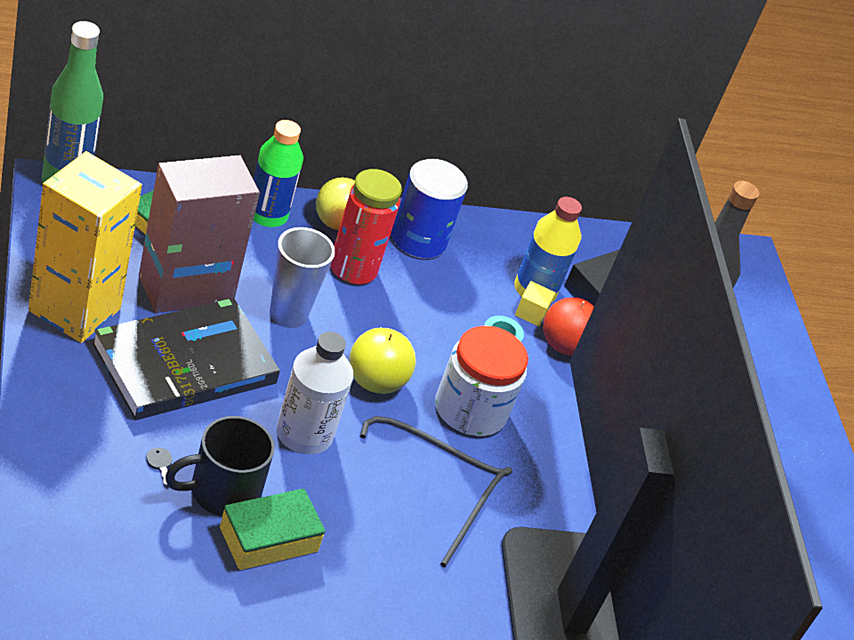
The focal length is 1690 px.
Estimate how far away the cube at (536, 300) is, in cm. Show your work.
True size ≈ 4.6 cm
Endpoints: (527, 320), (542, 287)
Size in the image = √((542 − 527)² + (320 − 287)²) = 36 px
Depth = focal length × true size / size in the image = 1690 × 4.6 / 36 = 215.9 cm
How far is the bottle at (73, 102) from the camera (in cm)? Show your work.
True size ≈ 5.8 cm
Endpoints: (51, 100), (101, 106)
Size in the image = √((101 − 51)² + (106 − 100)²) = 50 px
Depth = focal length × true size / size in the image = 1690 × 5.8 / 50 = 196.0 cm
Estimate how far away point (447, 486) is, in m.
1.891
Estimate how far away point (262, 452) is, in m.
1.798
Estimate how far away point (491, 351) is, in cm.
191.0
